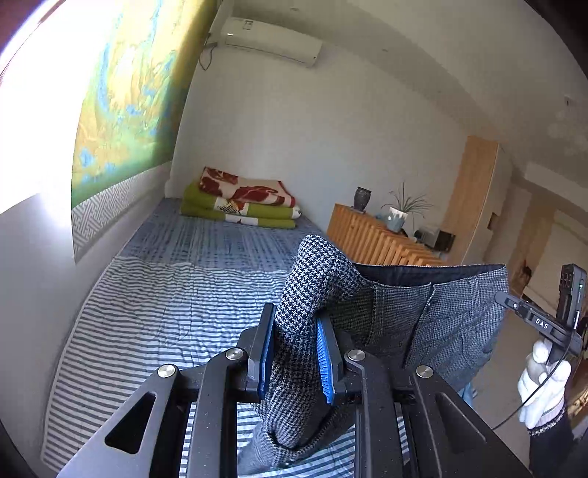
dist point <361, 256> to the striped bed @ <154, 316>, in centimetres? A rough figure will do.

136 cm

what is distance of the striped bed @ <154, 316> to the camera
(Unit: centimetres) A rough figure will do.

65 cm

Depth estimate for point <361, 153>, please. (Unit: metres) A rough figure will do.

2.24 m

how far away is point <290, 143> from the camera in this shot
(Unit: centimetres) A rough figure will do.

201 cm

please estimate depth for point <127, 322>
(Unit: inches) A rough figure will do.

23 in

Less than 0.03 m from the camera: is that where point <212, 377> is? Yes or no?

No

